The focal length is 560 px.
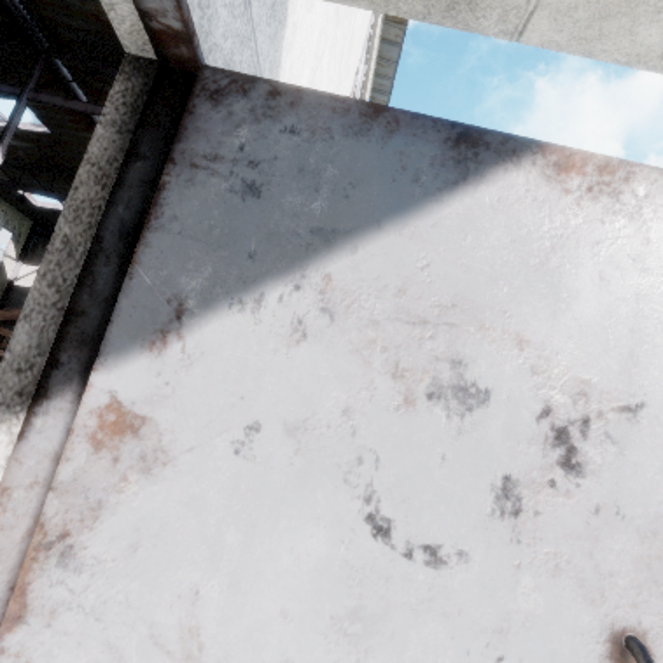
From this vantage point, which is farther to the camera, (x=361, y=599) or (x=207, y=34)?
(x=207, y=34)

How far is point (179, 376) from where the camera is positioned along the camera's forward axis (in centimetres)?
105

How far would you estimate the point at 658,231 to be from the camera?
44.5 inches

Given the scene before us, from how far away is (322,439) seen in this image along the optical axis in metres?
1.05

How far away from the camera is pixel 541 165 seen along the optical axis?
115 centimetres

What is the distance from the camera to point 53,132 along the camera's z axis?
17.8 m

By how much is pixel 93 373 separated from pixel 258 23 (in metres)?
1.11

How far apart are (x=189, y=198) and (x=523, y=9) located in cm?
120

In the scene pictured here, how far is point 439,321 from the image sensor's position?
1.09 metres

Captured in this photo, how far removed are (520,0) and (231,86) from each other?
0.97 metres

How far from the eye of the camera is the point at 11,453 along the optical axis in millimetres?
1061

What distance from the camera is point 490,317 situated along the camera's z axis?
3.58ft

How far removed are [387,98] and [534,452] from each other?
10.7 metres

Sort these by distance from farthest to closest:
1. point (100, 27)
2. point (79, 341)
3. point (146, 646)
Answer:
point (100, 27), point (79, 341), point (146, 646)

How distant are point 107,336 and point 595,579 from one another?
0.97 meters

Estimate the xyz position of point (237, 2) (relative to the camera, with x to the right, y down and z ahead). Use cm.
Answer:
(-24, -82, 130)

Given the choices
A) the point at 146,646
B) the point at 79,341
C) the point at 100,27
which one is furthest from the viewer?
the point at 100,27

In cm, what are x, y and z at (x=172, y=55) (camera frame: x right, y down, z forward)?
(-35, -61, 115)

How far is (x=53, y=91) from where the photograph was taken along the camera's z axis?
15.2 meters

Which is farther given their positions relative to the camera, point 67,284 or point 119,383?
point 67,284

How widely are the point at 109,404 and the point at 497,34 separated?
1.58 metres

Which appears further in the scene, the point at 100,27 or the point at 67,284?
the point at 100,27

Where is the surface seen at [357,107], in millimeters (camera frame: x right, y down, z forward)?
(56, -484, 1153)
